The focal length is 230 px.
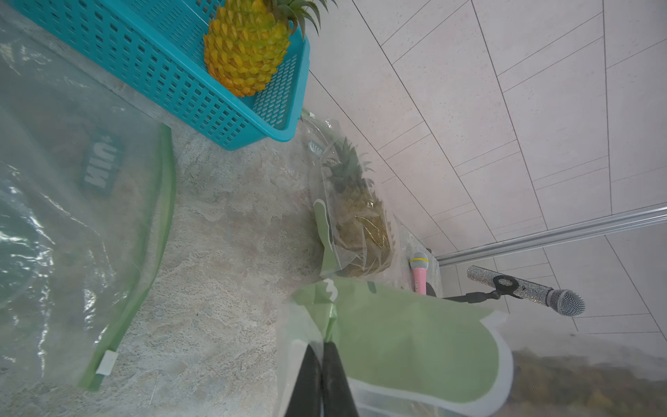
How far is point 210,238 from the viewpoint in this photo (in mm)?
273

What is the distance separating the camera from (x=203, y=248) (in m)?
0.263

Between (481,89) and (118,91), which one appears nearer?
(118,91)

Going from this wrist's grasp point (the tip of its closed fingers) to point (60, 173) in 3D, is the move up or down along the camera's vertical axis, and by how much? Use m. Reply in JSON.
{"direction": "up", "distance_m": 0.087}

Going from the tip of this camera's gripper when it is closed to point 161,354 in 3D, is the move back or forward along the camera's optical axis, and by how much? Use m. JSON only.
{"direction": "forward", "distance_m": 0.116}

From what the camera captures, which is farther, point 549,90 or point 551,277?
point 551,277

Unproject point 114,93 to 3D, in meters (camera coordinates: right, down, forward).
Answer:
(-0.221, -0.123, 0.244)

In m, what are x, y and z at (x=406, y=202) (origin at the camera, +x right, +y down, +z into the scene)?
(0.248, -0.043, 0.697)

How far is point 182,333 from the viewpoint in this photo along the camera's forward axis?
0.228 metres

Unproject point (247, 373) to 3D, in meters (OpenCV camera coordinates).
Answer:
(-0.085, 0.162, 0.260)

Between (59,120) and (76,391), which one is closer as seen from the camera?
(76,391)

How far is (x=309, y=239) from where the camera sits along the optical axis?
1.295ft

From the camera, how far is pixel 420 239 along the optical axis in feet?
2.717

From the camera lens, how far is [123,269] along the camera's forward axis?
0.207 m

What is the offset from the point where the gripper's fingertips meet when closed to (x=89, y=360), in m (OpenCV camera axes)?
(-0.182, 0.052, 0.084)

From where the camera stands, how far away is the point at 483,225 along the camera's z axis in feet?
2.393

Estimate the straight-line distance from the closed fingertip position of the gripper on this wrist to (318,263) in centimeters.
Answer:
30.0

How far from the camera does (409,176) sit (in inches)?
24.42

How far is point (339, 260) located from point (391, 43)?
36.2 cm

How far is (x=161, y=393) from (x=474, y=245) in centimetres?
90.3

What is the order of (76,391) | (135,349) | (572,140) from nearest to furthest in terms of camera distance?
(76,391) → (135,349) → (572,140)

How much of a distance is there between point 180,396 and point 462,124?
61.2 centimetres

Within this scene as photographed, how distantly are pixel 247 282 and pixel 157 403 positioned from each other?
127mm

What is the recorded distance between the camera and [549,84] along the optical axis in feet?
1.357

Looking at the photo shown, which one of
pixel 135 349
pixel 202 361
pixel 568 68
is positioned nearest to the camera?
pixel 135 349

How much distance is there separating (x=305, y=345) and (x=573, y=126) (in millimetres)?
657

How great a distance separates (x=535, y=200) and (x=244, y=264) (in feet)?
2.456
